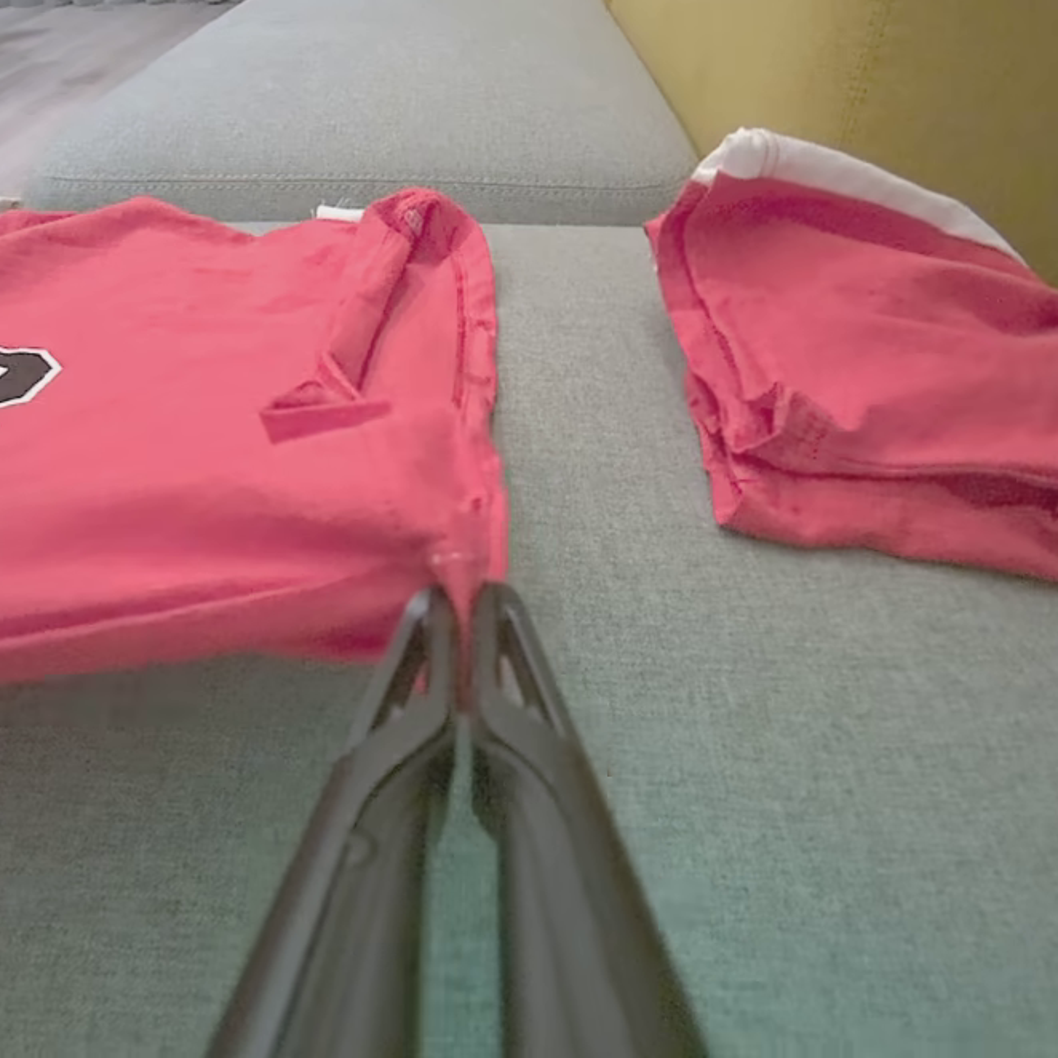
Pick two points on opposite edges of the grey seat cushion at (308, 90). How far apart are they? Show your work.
Real span ~ 48.0 cm
Endpoints: (116, 89), (658, 94)
Span in the image = sqrt((658 - 116)**2 + (94 - 89)**2) = 542 px
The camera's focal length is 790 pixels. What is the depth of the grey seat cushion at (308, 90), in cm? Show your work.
Distance from the camera = focal length * real span / span in the image = 790 * 48.0 / 542 = 70.0 cm
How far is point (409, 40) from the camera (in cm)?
77.5
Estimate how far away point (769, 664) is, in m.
0.189
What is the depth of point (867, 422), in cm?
21.3
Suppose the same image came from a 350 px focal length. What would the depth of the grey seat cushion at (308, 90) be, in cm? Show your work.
Distance from the camera = focal length * real span / span in the image = 350 * 48.0 / 542 = 31.0 cm
